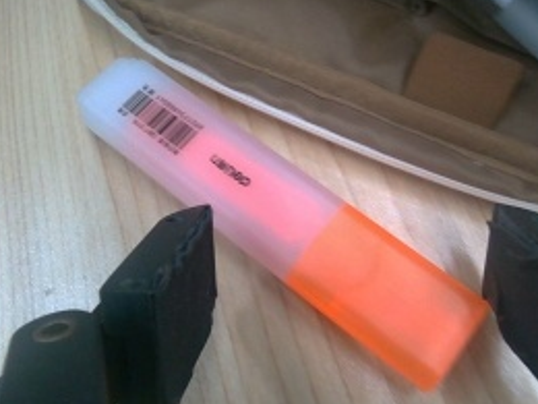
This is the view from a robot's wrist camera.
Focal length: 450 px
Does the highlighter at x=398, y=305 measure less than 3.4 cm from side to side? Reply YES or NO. YES
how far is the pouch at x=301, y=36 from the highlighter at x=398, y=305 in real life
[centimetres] 8.8 cm
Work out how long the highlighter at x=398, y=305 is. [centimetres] 11.8 cm
